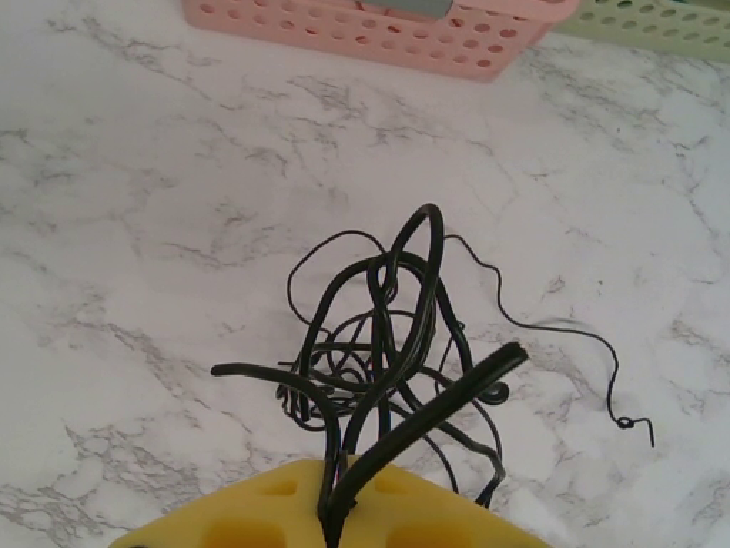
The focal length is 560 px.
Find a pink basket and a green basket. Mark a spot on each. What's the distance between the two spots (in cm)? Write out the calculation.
Pink basket: pixel (491, 23), depth: about 28.6 cm
Green basket: pixel (630, 12), depth: about 33.2 cm
Offset across the image: about 10.4 cm
Depth offset = 33.2 - 28.6 = 4.6 cm
Distance = sqrt(offset across the image^2 + depth offset^2) = sqrt(10.4^2 + 4.6^2) = 11.4 cm
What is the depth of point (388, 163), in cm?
33.4
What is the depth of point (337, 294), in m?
0.319
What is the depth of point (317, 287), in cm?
31.6
